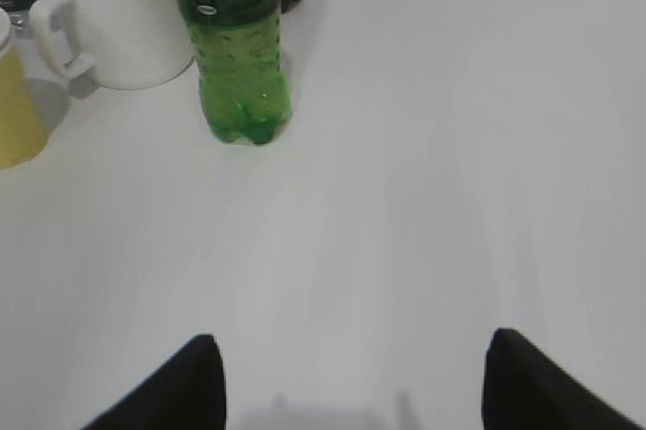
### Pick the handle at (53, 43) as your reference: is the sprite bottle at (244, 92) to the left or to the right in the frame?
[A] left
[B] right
B

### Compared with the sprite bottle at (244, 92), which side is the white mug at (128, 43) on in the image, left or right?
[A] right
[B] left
B

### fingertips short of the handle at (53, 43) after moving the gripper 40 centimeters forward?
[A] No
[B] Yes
A

